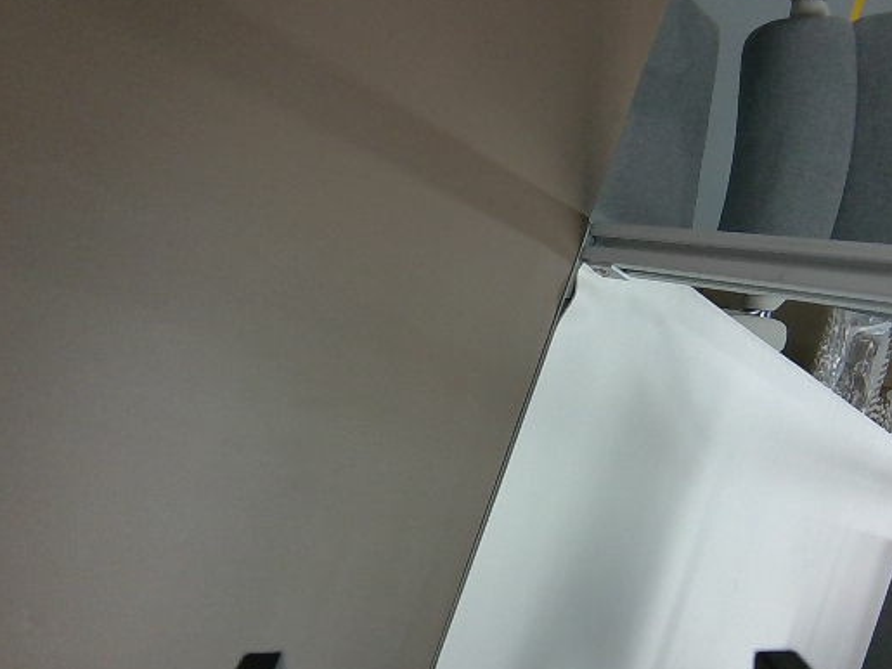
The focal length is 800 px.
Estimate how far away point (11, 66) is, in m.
0.326
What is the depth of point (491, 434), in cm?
51.6
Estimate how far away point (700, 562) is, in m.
0.718
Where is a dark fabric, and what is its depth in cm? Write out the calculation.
Pixel: (797, 80)
Endpoints: (739, 118), (852, 134)
Span in pixels = sqrt((852 - 739)^2 + (134 - 118)^2) = 114 px
True span: about 15.4 cm
Distance = focal length * true span / span in pixels = 800 * 15.4 / 114 = 108.1 cm
